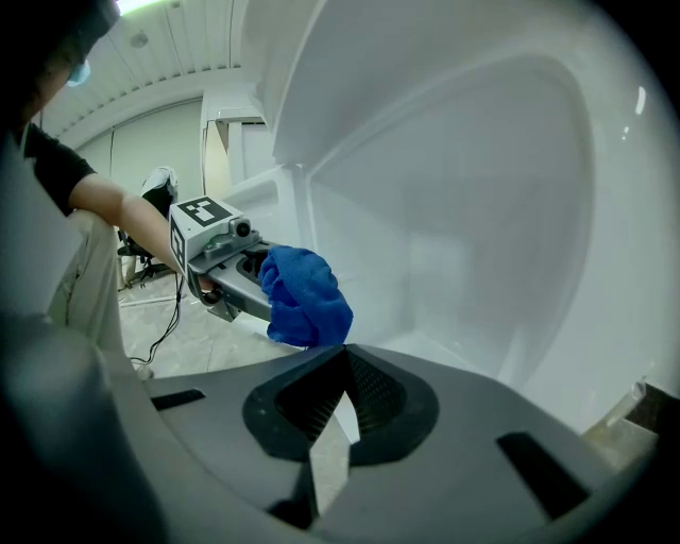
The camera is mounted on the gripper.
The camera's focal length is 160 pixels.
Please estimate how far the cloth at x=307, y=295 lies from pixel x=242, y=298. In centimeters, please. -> roughly 7 cm
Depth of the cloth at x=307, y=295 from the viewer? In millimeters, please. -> roughly 128 mm
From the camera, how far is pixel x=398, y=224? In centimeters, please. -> roughly 26 cm
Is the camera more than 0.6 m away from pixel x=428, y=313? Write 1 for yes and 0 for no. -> 0
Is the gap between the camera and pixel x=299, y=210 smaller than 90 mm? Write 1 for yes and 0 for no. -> 0
